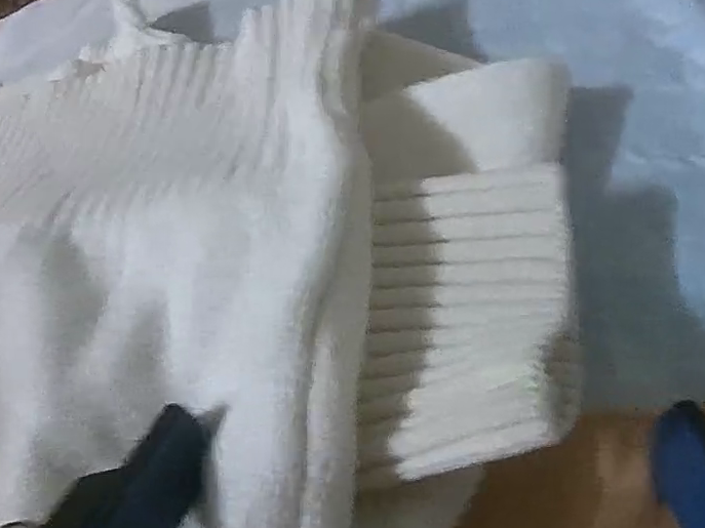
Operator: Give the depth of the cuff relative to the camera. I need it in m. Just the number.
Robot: 0.108
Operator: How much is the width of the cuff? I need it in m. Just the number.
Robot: 0.036
